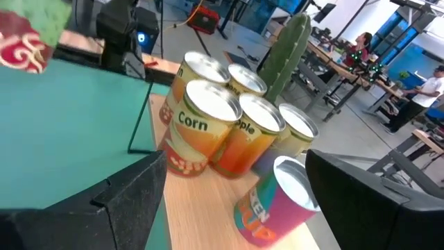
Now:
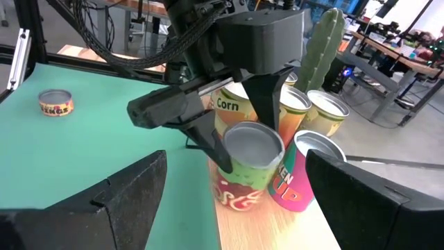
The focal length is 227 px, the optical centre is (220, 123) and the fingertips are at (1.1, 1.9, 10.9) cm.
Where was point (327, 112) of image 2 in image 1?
[299, 132]
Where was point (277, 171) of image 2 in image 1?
[249, 203]
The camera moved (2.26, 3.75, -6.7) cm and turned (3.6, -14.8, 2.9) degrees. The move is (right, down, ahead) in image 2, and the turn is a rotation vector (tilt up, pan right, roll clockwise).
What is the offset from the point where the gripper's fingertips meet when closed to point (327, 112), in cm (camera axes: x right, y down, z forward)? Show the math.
Match in image 1: (299, 132)
Lens distortion: small
Without the rotation = (299, 132) rotated by (-3.6, 14.8, -2.9) degrees = (374, 142)
Shift in x = 374 - 327 = 47 px
Pixels from centre = 374 - 220 = 154 px
Depth = (focal length * move right - pixels from centre * move ahead) / shift = (227 * 2.26 - 154 * (-6.7)) / 47 = (513.02 - (-1031.8)) / 47 = 1544.82 / 47 = 32.9 cm
Right of the camera: about 15.6 cm
Down from the camera: about -1.5 cm
From the fingertips = (right, down, depth) - fingertips = (15.6, -1.5, 32.9) - (1.1, 1.9, 10.9) = (14.5, -3.4, 22.0) cm
Between the fingers? no
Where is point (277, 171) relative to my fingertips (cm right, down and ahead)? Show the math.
Match in image 1: (249, 203)
Lens distortion: small
Without the rotation = (249, 203) rotated by (-3.6, 14.8, -2.9) degrees = (319, 223)
Shift in y = 223 - 171 = 52 px
Pixels from centre = 223 - 123 = 100 px
Depth = (focal length * move down - pixels from centre * move ahead) / shift = (227 * 3.75 - 100 * (-6.7)) / 52 = (851.25 - (-670)) / 52 = 1521.25 / 52 = 29.3 cm
Right of the camera = (x - centre x) * depth / focal length = (277 - 220) * 29.3 / 227 = 7.4 cm
Down from the camera = (y - centre y) * depth / focal length = (171 - 123) * 29.3 / 227 = 6.2 cm
From the fingertips = (right, down, depth) - fingertips = (7.4, 6.2, 29.3) - (1.1, 1.9, 10.9) = (6.3, 4.3, 18.4) cm
Between the fingers? no
